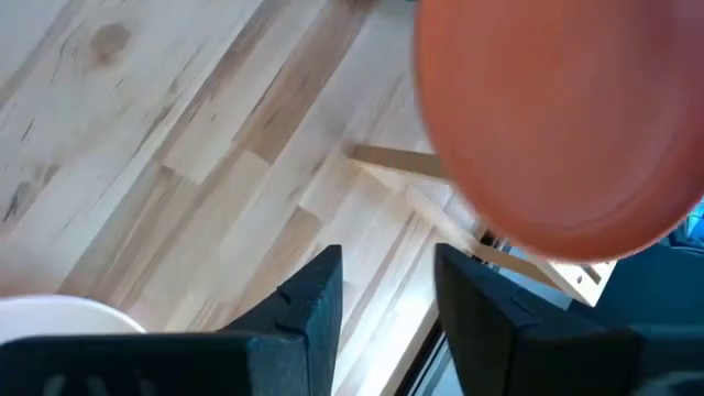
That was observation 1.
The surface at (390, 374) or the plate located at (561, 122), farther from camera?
surface at (390, 374)

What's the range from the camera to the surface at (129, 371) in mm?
35

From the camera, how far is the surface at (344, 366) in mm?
436

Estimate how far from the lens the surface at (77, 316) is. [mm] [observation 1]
274

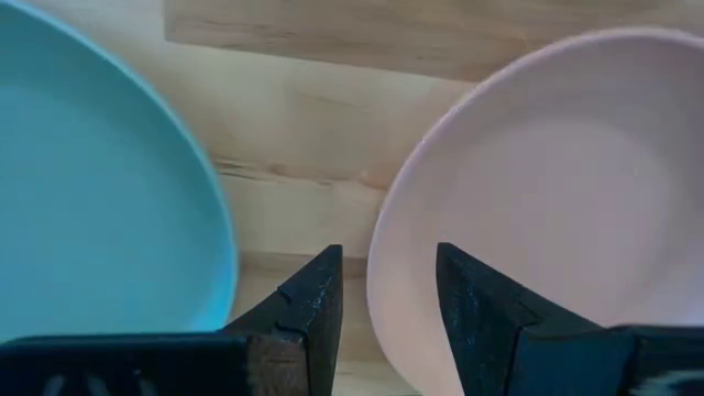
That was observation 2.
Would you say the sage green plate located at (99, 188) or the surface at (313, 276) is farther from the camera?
sage green plate located at (99, 188)

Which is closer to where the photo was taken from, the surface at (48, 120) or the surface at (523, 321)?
surface at (523, 321)

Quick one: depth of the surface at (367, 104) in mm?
152

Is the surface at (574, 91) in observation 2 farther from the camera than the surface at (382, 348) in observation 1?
No

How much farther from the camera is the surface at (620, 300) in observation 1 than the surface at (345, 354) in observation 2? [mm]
2217

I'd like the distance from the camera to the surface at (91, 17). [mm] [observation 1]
252

